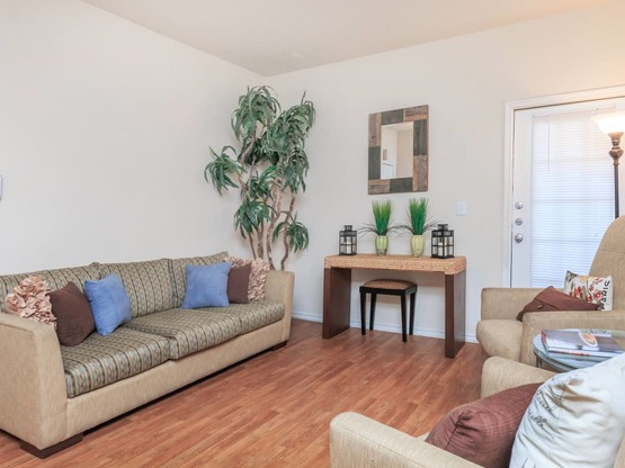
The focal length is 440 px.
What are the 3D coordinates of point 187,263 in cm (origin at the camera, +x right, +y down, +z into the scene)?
(-104, 25, 360)

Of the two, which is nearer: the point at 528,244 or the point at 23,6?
the point at 23,6

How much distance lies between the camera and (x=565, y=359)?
1659 millimetres

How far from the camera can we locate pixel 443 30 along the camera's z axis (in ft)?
12.4

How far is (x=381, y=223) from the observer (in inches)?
162

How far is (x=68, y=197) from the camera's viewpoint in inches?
119

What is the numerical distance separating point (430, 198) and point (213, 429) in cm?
276

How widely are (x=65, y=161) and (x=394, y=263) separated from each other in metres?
2.64

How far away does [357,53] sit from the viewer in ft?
14.0

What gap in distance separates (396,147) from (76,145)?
9.03 ft

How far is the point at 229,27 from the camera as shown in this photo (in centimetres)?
362

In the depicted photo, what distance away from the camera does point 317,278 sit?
470 centimetres

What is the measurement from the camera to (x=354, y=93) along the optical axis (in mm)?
4443

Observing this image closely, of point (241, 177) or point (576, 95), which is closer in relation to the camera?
point (576, 95)

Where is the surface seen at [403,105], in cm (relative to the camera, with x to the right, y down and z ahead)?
(86, -122, 420)

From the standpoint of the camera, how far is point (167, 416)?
2.40 meters

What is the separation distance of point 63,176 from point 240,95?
2.16 meters

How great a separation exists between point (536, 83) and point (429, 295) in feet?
6.51

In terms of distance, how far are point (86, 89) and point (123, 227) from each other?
1061mm

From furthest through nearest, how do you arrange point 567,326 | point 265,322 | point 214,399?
point 265,322
point 214,399
point 567,326

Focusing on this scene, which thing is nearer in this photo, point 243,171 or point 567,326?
point 567,326

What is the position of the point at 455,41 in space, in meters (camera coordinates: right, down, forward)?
(1.26, -1.70, 3.94)

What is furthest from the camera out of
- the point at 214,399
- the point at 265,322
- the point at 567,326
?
the point at 265,322
